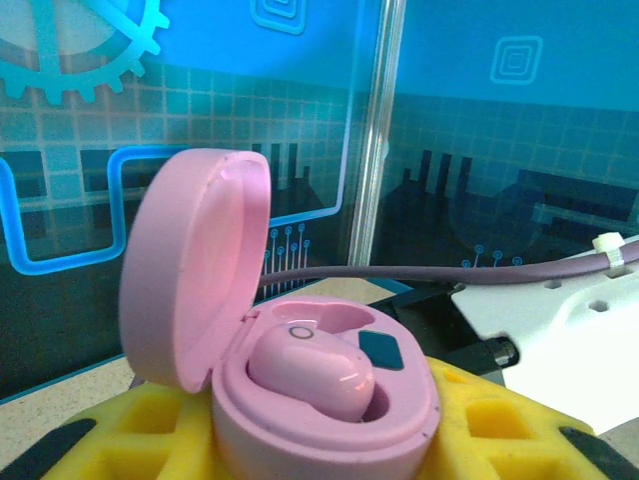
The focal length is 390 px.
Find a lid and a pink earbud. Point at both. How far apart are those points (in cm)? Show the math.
Lid: at (183, 267), depth ≈ 4.7 cm
Pink earbud: at (301, 362), depth ≈ 5.9 cm
Difference across the image ≈ 2.1 cm
Depth difference = 5.9 - 4.7 = 1.2 cm
Total distance = √(difference across the image² + depth difference²) = √(2.1² + 1.2²) = 2.4 cm
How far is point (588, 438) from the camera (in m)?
0.057
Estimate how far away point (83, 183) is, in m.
0.485
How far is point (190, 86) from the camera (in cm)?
54.9
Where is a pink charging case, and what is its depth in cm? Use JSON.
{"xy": [192, 329], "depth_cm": 6.6}
